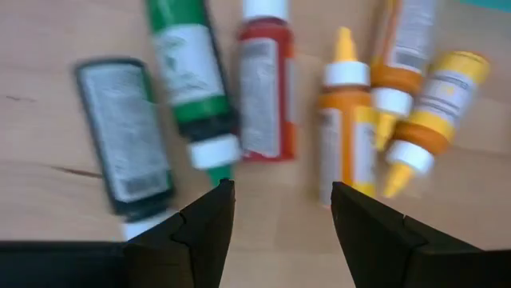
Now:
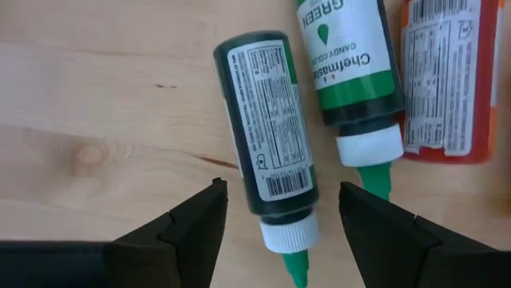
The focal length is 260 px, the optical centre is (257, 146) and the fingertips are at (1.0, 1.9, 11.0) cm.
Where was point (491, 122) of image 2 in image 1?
[292, 134]
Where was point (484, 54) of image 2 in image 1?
[281, 87]
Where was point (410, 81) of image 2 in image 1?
[241, 102]
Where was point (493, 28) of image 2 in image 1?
[285, 71]
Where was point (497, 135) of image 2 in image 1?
[301, 144]
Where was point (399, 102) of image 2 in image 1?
[231, 117]
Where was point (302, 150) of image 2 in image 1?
[156, 157]
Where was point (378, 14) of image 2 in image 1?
[213, 53]
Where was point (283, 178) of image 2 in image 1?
[140, 181]
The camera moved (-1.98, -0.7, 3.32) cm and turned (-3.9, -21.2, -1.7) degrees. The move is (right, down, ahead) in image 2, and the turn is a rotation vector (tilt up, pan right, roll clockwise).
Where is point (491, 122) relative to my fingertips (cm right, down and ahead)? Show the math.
Match in image 1: (292, 134)
Lens distortion: small
With the camera's turn undone = (292, 134) rotated by (3.9, 21.2, 1.7) degrees = (402, 116)
Shift in x = 402 - 491 = -89 px
Pixels from centre = 402 - 257 = 145 px
Depth = (focal length * move right - pixels from centre * move ahead) / shift = (260 * (-1.98) - 145 * 3.32) / (-89) = (-514.8 - 481.4) / (-89) = -996.2 / (-89) = 11.2 cm
Right of the camera = (x - centre x) * depth / focal length = (491 - 257) * 11.2 / 260 = 10.1 cm
Down from the camera = (y - centre y) * depth / focal length = (122 - 146) * 11.2 / 260 = -1.0 cm
From the fingertips = (right, down, depth) - fingertips = (10.1, -1.0, 11.2) - (1.0, 1.9, 11.0) = (9.1, -2.9, 0.2) cm
Would the fingertips close on that exact spot? no
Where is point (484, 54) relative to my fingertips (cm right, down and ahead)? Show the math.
Match in image 1: (281, 87)
Lens distortion: small
With the camera's turn undone = (281, 87) rotated by (3.9, 21.2, 1.7) degrees = (390, 62)
Shift in x = 390 - 484 = -94 px
Pixels from centre = 390 - 257 = 133 px
Depth = (focal length * move right - pixels from centre * move ahead) / shift = (260 * (-1.98) - 133 * 3.32) / (-94) = (-514.8 - 441.56) / (-94) = -956.36 / (-94) = 10.2 cm
Right of the camera = (x - centre x) * depth / focal length = (484 - 257) * 10.2 / 260 = 8.9 cm
Down from the camera = (y - centre y) * depth / focal length = (54 - 146) * 10.2 / 260 = -3.6 cm
From the fingertips = (right, down, depth) - fingertips = (8.9, -3.6, 10.2) - (1.0, 1.9, 11.0) = (7.9, -5.5, -0.8) cm
Would the fingertips close on that exact spot? no
